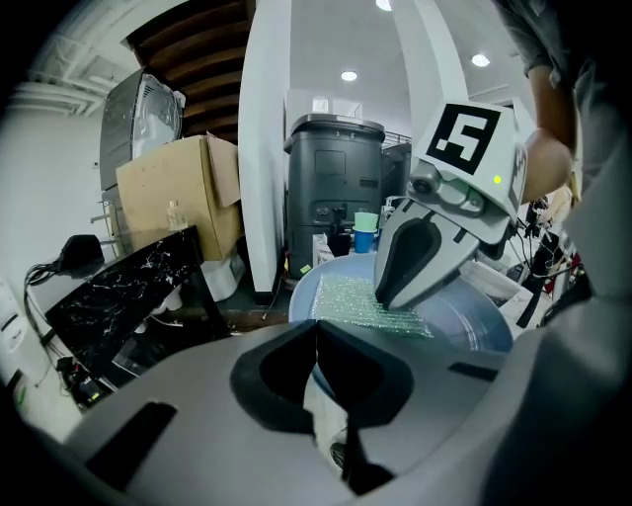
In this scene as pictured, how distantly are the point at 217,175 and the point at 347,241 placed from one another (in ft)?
1.588

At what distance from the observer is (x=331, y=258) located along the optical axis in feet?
1.058

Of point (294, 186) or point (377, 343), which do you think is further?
point (294, 186)

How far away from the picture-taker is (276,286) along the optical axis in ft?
3.059

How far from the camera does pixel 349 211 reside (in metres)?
0.790

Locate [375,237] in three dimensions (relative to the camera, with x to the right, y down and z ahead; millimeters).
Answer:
(197, -42, 466)

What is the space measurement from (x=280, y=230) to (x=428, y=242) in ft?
4.119

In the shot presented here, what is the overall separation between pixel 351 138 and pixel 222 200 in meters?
0.674

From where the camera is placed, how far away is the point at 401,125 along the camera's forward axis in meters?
3.481

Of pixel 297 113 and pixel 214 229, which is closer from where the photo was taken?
pixel 214 229

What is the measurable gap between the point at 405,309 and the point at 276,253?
0.973 m

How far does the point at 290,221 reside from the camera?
0.844m

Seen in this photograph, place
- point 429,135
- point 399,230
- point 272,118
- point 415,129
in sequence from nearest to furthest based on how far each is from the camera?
point 429,135 → point 399,230 → point 415,129 → point 272,118

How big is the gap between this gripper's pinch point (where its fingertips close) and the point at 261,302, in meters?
0.863

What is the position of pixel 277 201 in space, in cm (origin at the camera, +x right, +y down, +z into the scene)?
(-30.4, -40.1, 115.7)

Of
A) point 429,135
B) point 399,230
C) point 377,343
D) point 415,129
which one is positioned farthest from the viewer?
point 415,129

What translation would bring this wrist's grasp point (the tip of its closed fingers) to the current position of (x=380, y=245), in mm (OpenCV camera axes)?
(66, -59, 51)

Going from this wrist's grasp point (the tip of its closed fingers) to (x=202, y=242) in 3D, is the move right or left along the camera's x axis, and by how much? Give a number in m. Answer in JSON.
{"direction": "left", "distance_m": 0.447}

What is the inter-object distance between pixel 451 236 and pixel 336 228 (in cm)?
32.6

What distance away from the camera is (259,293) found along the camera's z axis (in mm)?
842

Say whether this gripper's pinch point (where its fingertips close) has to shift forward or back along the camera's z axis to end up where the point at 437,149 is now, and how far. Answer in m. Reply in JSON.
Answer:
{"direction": "back", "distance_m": 0.022}

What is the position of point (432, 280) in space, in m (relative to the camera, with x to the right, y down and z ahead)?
(0.095, 0.024, 0.102)

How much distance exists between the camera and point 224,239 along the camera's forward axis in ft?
1.881

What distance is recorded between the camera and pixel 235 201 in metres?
0.569

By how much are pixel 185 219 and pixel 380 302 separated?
60.5 cm

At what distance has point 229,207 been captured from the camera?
589 millimetres
